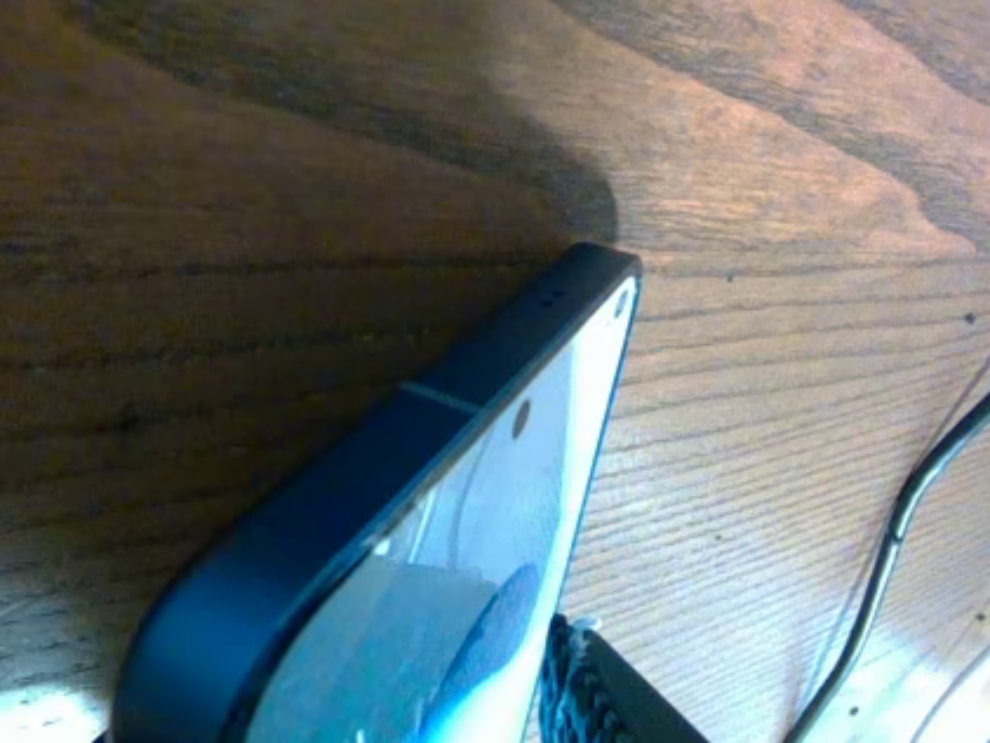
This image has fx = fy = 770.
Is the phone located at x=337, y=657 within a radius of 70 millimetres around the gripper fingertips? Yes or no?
yes
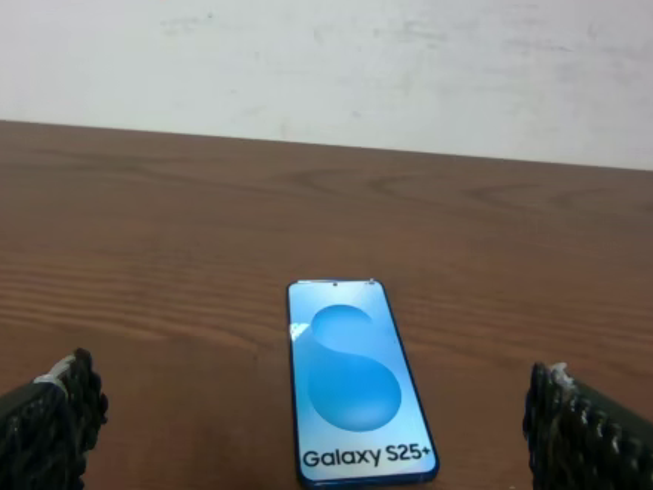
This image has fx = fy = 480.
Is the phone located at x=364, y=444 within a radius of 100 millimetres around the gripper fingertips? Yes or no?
no
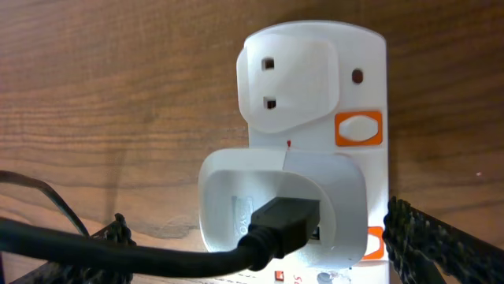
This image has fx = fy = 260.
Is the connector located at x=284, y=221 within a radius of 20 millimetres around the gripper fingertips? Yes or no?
no
